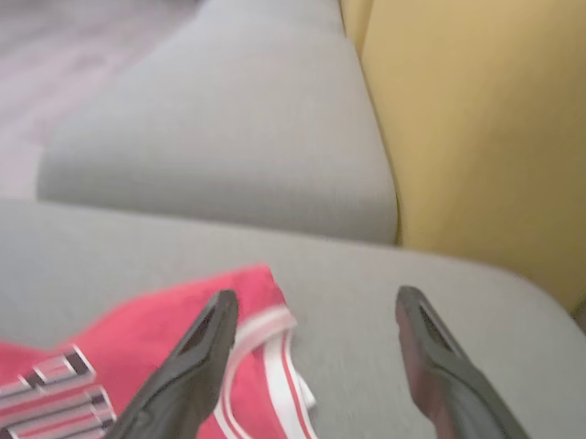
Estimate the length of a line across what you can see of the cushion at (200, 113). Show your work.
Actual size ≈ 50.4 cm
Opposite edges: (92, 100), (379, 136)
Size in pixels = √((379 - 92)² + (136 - 100)²) = 289 px
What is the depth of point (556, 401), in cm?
33.0
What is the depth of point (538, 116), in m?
0.446
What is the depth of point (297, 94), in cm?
80.4
